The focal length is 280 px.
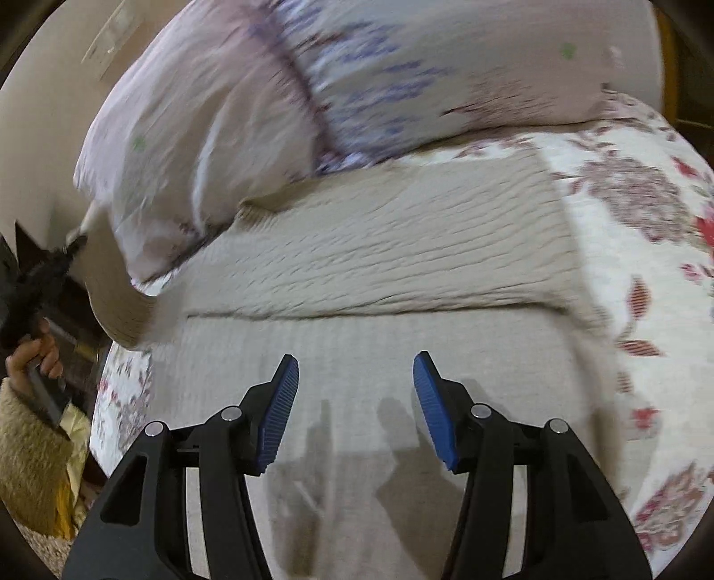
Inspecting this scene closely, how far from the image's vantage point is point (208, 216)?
0.36m

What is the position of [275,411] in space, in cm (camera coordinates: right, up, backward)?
(-2.8, -4.1, -8.7)

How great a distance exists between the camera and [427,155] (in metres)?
0.30

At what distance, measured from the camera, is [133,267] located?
40.5cm

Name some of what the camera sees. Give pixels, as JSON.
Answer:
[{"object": "floral quilt", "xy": [643, 250]}, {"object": "beige ribbed knit garment", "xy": [393, 250]}, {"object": "fuzzy sleeve", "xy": [26, 453]}]

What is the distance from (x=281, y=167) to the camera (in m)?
0.31

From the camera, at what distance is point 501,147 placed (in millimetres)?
271

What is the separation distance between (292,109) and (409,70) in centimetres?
14.2

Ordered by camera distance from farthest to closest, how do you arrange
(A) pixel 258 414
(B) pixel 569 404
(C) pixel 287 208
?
(C) pixel 287 208 → (B) pixel 569 404 → (A) pixel 258 414

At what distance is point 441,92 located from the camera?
0.763 feet

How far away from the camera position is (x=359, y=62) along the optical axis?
0.22 metres

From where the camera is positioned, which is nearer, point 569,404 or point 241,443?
point 241,443

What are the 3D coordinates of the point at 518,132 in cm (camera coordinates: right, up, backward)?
(20.7, 20.5, -26.2)

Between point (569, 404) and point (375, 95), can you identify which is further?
point (375, 95)

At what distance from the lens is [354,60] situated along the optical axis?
217 millimetres

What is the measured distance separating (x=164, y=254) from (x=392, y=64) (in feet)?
1.50

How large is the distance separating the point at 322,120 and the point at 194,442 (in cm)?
33.6

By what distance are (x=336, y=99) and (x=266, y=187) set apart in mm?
146
